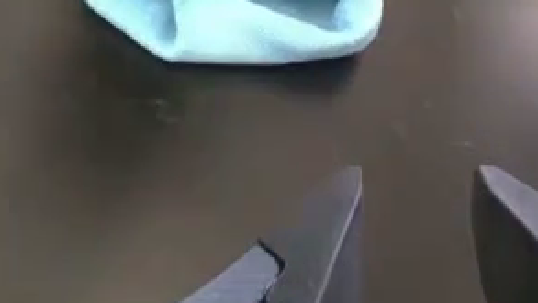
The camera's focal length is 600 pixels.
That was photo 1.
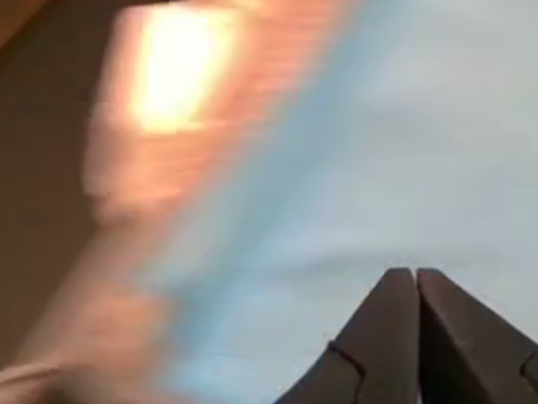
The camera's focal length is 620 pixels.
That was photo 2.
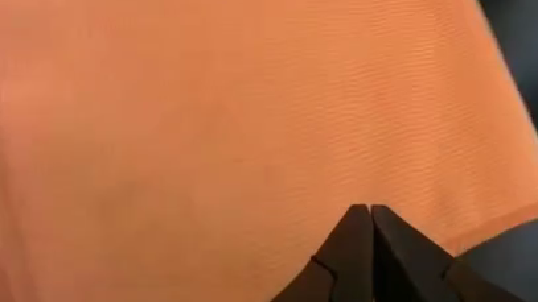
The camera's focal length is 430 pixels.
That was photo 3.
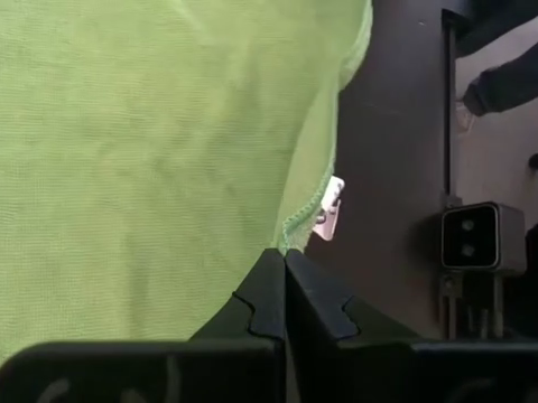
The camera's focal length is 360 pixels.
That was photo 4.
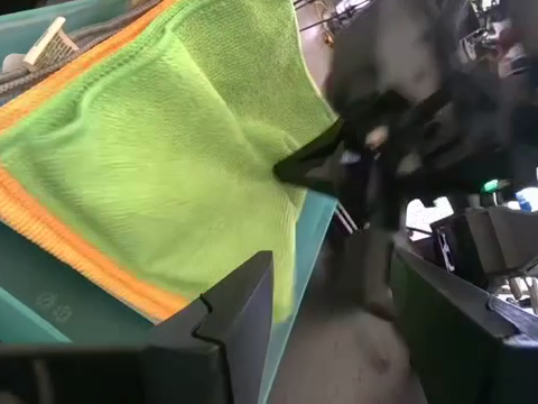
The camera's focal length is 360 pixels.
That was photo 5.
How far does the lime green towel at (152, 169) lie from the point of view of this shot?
Roughly 179 mm from the viewpoint.
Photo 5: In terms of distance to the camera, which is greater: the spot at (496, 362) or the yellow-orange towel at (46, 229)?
The yellow-orange towel at (46, 229) is the farther one.
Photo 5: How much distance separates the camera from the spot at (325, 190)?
Maybe 229 mm.
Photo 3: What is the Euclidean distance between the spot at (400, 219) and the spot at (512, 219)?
roughly 103 mm
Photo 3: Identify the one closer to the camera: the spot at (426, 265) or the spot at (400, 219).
The spot at (426, 265) is closest.
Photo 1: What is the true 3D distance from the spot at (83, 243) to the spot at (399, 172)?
Approximately 139 mm.
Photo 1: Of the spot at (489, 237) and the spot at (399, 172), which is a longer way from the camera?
The spot at (399, 172) sits farther back.
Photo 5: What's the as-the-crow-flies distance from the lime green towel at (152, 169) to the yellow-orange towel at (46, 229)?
Approximately 52 mm.
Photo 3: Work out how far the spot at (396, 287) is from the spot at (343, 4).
About 127 mm, straight-line.
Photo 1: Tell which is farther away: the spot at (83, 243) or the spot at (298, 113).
The spot at (298, 113), it's more distant.
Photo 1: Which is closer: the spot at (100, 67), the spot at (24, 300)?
The spot at (24, 300) is closer to the camera.
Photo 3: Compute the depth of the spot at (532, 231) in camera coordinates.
About 169 mm from the camera.
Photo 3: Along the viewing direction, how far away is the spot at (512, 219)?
165 mm.
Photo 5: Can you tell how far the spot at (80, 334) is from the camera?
It's about 181 mm away.
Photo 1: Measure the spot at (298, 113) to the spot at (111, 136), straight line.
It's about 84 mm.
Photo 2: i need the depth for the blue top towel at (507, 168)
The blue top towel at (507, 168) sits about 183 mm away.
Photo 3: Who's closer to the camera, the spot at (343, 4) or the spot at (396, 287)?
The nearer one is the spot at (396, 287).
